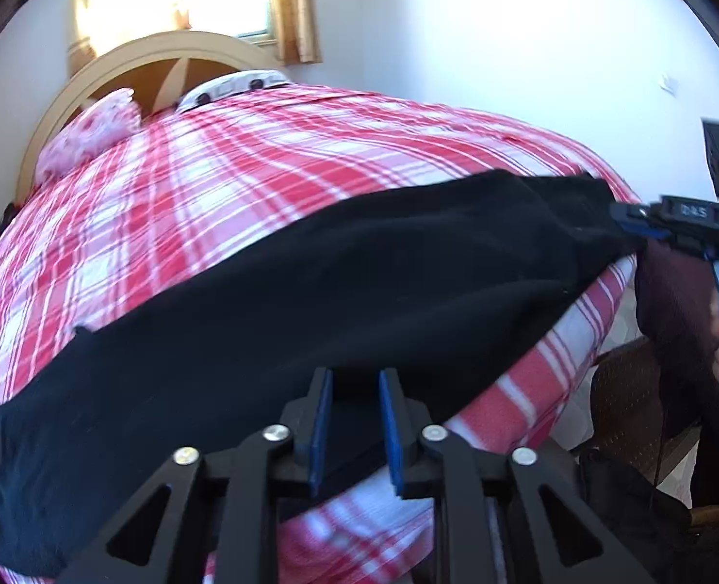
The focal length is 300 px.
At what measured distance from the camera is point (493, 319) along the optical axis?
15.1cm

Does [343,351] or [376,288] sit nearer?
[343,351]

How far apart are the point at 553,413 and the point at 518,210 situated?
0.521 feet

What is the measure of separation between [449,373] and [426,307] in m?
0.04

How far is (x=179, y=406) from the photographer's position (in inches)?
4.50

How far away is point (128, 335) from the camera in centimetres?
13.3

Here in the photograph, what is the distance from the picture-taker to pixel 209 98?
1.05 meters

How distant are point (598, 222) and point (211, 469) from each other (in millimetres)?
346

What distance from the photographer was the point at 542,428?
0.517 ft

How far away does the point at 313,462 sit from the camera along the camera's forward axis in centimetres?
6.5

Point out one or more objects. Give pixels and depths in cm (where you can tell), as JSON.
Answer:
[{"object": "white pillow", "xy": [236, 85], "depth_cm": 109.1}, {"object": "pink pillow", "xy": [90, 136]}, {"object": "curved wooden headboard", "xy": [168, 53]}]

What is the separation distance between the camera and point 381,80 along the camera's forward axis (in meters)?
1.74

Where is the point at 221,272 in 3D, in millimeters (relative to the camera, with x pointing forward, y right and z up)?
(162, -80, 12)

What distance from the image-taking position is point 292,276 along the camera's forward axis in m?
0.16

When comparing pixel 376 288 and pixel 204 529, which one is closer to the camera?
pixel 204 529

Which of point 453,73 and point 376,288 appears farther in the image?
point 453,73

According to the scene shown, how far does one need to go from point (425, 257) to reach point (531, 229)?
0.10 m

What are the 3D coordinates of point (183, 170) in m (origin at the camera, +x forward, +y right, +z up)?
(0.392, -0.283, 0.199)
